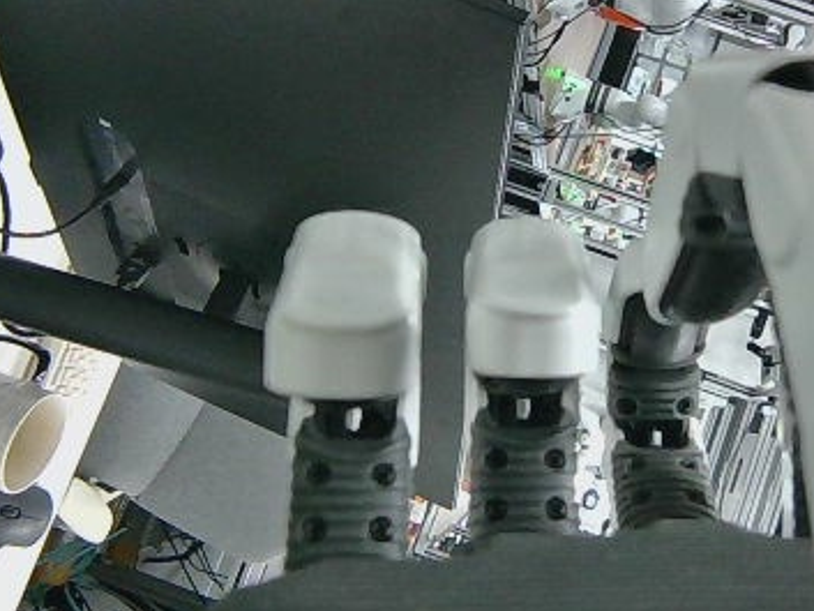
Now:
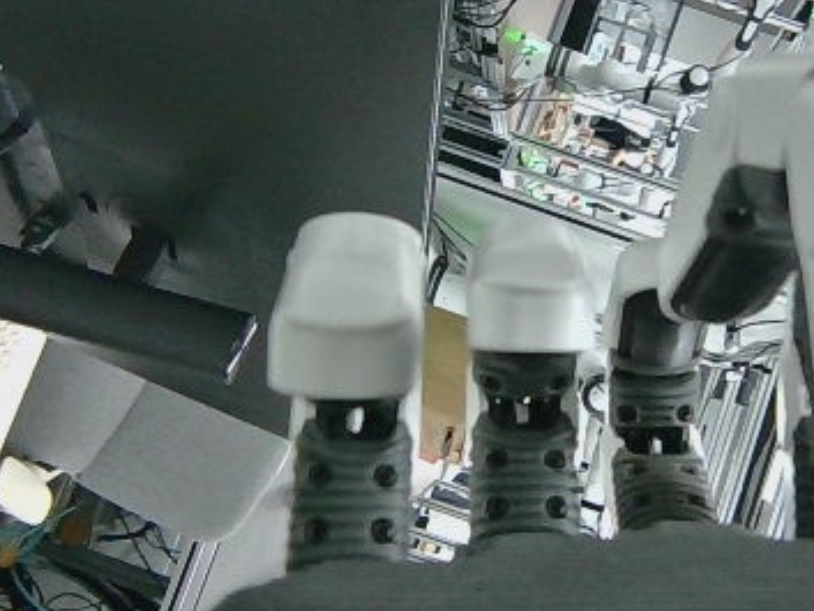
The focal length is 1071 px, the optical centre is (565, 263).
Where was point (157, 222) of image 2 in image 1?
[243, 264]
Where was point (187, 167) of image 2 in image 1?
[273, 214]
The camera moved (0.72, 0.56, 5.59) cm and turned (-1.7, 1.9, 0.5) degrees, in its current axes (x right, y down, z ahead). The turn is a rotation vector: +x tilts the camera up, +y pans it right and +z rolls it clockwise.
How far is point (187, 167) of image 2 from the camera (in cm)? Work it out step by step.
Match in image 1: (273, 214)
Lens distortion: small
With the camera's turn undone = (273, 214) rotated by (1.7, -1.9, -0.5) degrees = (233, 184)
Parallax in x = 233 - 187 = 46 px
Pixels from centre = 233 - 565 = -332 px
Depth = (focal length * move right - pixels from centre * move ahead) / parallax = (1071 * 0.72 - (-332) * 5.59) / 46 = (771.12 - (-1855.88)) / 46 = 2627 / 46 = 57.1 cm
